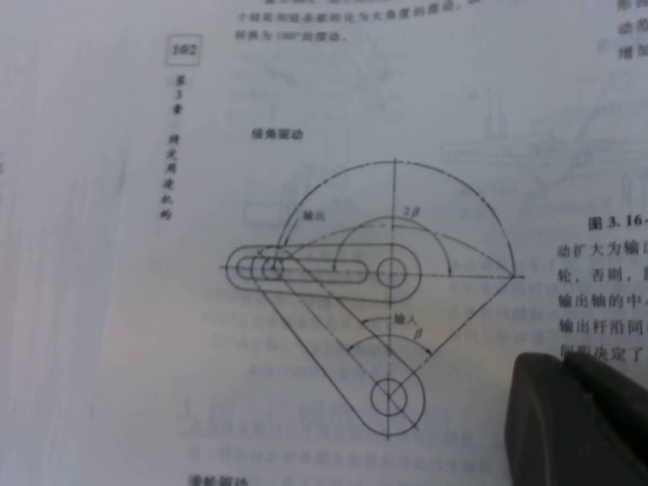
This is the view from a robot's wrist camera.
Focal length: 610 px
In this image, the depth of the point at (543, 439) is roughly 8.5 cm.
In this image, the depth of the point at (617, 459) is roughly 7.7 cm.
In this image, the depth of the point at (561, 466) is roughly 7.5 cm.
